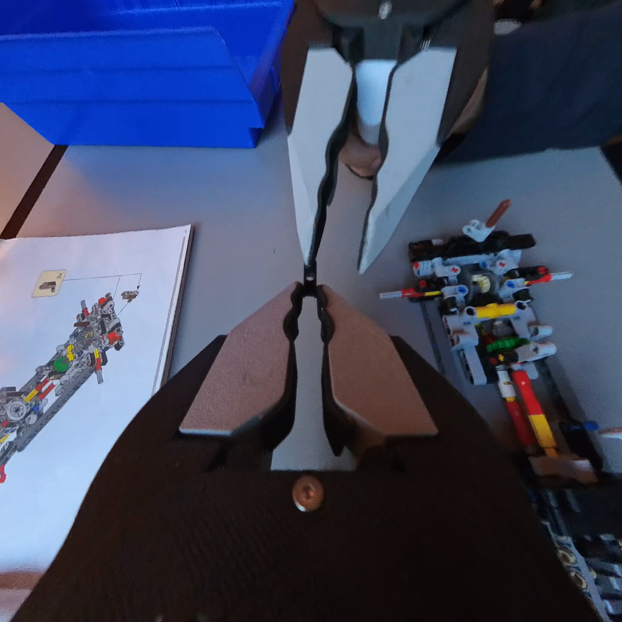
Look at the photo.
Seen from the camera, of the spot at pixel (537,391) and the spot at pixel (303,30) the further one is the spot at pixel (537,391).
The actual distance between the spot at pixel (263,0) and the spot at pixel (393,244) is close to 35.6 centimeters.
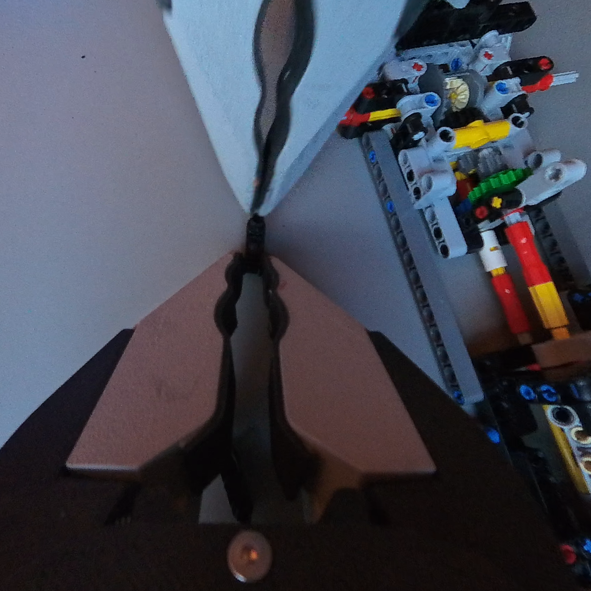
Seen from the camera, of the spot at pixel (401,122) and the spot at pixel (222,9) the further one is the spot at pixel (401,122).
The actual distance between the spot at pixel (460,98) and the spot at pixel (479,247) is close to 6.6 centimeters.
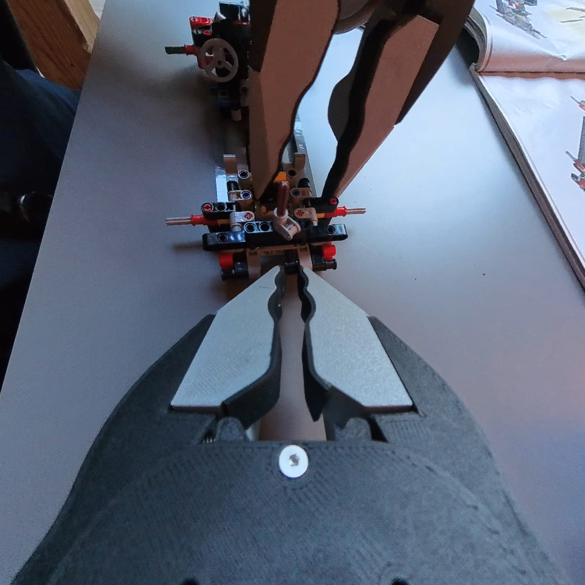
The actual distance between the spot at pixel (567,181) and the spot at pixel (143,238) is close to 35.8 centimeters.
